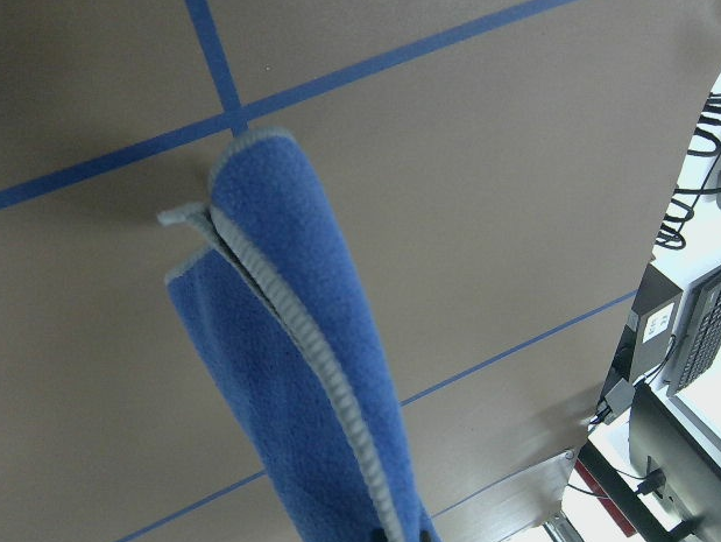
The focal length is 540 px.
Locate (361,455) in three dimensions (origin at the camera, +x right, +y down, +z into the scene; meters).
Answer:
(0.000, 0.069, 0.202)

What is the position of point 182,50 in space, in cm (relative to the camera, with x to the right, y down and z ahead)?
(-9.0, -11.1, 27.4)

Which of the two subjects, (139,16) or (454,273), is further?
(454,273)

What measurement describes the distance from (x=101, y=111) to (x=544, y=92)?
0.296 metres

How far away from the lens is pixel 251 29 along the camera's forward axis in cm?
28.2

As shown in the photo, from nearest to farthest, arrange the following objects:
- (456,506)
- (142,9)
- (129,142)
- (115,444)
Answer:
(142,9) < (129,142) < (115,444) < (456,506)

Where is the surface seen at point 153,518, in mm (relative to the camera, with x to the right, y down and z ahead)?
(-210, 250, 547)

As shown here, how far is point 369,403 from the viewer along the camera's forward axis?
0.211m

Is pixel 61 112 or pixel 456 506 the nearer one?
pixel 61 112

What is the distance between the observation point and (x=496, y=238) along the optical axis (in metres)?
0.486

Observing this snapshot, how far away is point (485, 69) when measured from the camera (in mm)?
360

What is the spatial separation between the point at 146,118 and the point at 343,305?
0.500 ft

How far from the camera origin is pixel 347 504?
21.4 cm

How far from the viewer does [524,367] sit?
685mm

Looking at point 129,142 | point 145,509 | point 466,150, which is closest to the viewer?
point 129,142

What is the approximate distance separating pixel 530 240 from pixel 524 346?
0.605 ft

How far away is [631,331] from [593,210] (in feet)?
1.448

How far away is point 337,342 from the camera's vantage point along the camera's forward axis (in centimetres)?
22.5

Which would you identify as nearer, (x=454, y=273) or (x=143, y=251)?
(x=143, y=251)

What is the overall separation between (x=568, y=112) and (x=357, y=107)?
18.5cm

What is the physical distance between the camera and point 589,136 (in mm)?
449

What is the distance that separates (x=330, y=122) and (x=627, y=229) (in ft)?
1.255

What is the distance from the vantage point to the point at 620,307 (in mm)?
687
